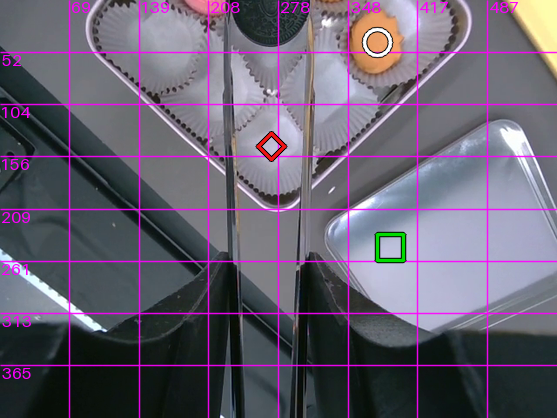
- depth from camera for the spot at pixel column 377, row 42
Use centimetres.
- Approx. 24.0 cm.
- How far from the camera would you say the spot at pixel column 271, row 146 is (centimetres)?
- Approx. 27.2 cm.
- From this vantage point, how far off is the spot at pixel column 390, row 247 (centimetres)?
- Approx. 32.2 cm.
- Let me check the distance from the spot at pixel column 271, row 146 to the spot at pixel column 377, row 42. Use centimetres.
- Approx. 10.7 cm.
